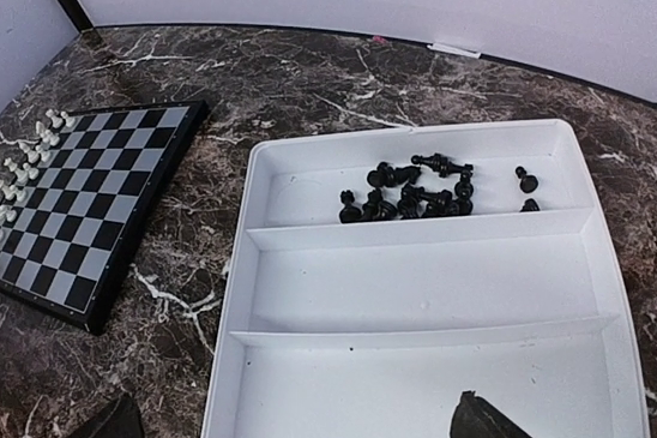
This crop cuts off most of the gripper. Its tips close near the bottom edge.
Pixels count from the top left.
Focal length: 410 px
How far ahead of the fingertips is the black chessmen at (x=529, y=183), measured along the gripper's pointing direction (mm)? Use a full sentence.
Looking down the gripper's axis, the fingertips are behind the black chessmen at (x=529, y=183) by 210 mm.
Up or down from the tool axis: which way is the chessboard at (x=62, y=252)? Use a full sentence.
In gripper coordinates, the vertical direction toward the chessboard at (x=62, y=252) is down.
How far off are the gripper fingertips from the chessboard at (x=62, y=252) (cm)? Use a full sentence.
The gap from the gripper tips to the chessboard at (x=62, y=252) is around 37.4 cm.
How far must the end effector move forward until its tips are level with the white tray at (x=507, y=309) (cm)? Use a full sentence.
The approach-axis offset between the TCP and the white tray at (x=507, y=309) is 14.0 cm.
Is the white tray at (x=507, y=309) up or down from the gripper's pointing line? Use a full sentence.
To aim directly at the white tray at (x=507, y=309), the end effector must shift, in its own frame, down.
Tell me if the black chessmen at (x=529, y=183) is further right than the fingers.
Yes
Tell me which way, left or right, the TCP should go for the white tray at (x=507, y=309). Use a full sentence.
To center on the white tray at (x=507, y=309), the arm must translate right.
